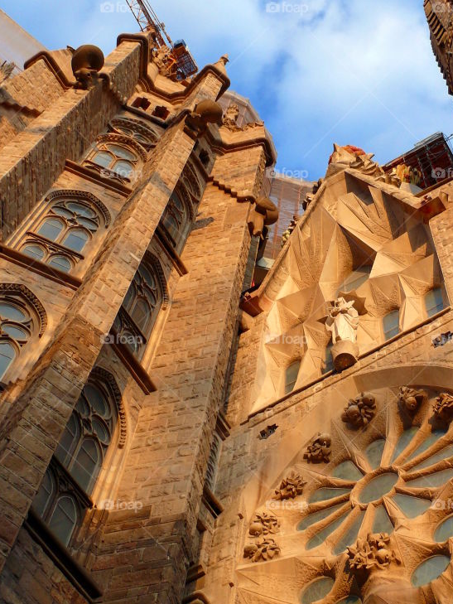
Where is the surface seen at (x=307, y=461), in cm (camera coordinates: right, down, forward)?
(100, 196, 1275)

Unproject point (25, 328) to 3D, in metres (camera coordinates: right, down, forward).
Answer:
(-2.28, 0.30, 11.87)

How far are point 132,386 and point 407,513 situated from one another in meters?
3.69

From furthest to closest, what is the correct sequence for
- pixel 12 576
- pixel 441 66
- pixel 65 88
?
pixel 441 66, pixel 65 88, pixel 12 576

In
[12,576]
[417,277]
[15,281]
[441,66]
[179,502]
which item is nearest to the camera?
[12,576]

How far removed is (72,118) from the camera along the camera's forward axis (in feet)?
56.3

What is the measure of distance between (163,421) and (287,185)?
2885 cm

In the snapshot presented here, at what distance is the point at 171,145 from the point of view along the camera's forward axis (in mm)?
16980

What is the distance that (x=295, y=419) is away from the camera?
44.1 ft

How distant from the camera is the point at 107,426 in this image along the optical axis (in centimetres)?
1176

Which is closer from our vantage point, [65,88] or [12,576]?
[12,576]

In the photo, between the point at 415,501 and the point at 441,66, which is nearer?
the point at 415,501

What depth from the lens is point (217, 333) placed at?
1391 centimetres

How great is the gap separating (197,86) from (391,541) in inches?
610

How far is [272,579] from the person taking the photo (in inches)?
431

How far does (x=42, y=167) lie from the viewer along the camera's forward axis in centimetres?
1513

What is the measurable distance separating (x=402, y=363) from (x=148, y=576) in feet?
16.3

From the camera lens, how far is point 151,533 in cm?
996

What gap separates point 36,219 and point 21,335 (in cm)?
340

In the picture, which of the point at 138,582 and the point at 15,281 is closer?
the point at 138,582

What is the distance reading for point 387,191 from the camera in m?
18.4

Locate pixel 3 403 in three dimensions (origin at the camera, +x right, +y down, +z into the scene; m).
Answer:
(-2.19, 1.00, 10.33)

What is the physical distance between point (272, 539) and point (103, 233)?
5852mm
